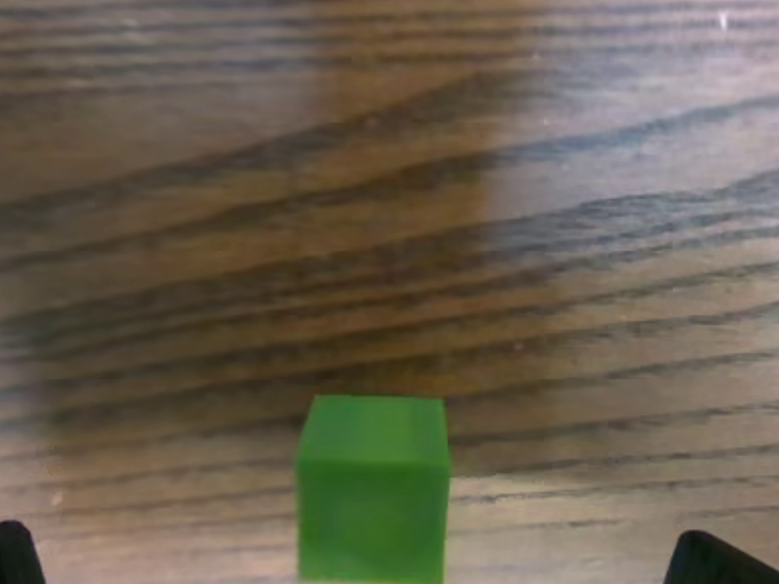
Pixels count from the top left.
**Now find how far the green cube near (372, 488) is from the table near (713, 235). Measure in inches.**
Approximately 3.0 in.

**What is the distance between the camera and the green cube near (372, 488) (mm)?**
The camera is 107 mm from the green cube near (372, 488).

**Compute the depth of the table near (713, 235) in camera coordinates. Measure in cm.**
Maybe 11.7 cm.

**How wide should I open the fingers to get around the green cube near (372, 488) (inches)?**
Somewhere near 1.0 in.

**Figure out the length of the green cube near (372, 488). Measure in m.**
Best guess, 0.035 m.

